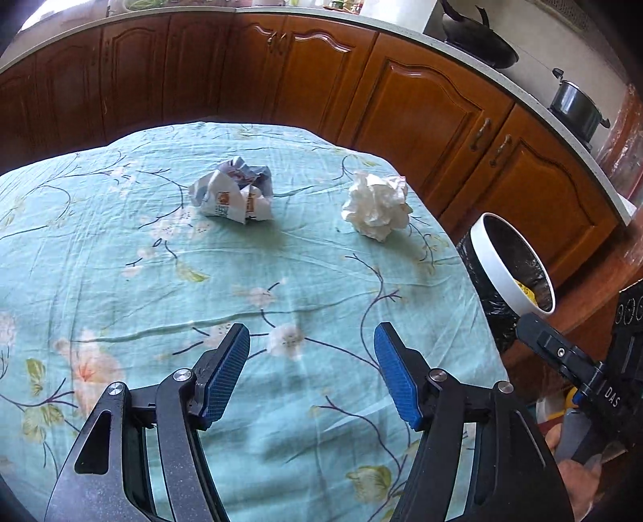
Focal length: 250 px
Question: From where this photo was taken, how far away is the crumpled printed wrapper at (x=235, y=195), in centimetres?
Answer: 18.4

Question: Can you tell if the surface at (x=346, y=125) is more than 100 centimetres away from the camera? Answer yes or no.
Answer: No

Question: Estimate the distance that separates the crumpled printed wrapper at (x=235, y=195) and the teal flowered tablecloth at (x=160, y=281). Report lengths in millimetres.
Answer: 87

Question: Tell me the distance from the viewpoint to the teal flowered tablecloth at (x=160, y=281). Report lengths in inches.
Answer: 6.1

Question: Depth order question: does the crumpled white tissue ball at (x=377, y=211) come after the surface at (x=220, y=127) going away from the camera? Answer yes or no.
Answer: No

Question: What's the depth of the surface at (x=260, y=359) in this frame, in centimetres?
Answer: 14.4

